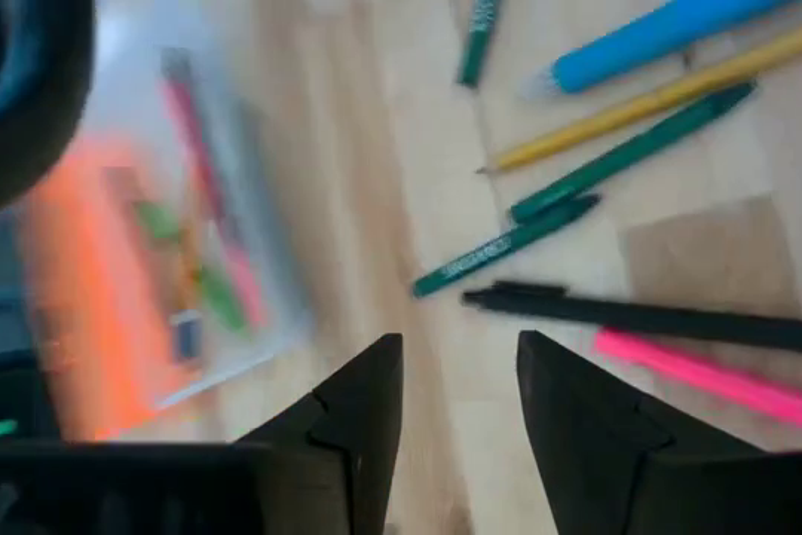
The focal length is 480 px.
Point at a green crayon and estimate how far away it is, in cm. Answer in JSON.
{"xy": [569, 210], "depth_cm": 17.6}
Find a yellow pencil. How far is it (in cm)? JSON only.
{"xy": [761, 58], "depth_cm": 14.1}
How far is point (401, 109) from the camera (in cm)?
22.1
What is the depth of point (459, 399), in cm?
21.3
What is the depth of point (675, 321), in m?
0.158
